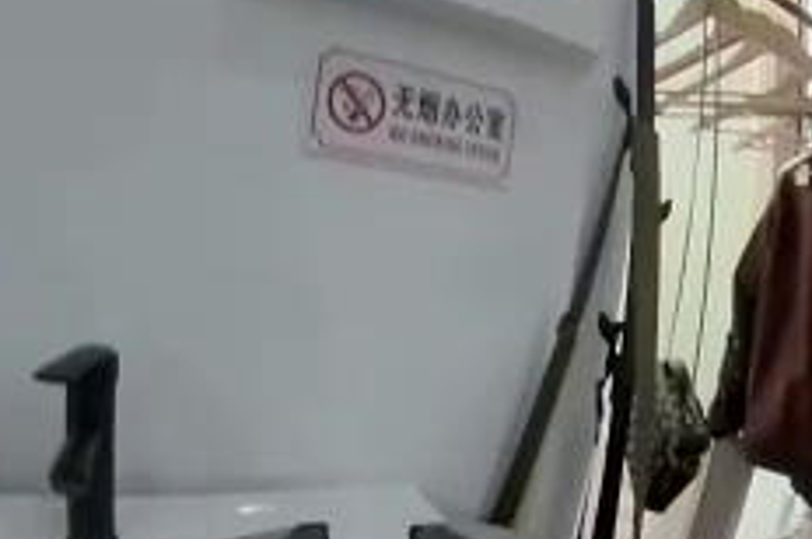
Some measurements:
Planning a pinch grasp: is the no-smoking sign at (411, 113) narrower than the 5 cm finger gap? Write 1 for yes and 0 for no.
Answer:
0
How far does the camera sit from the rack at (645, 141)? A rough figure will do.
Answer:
Approx. 59 cm.
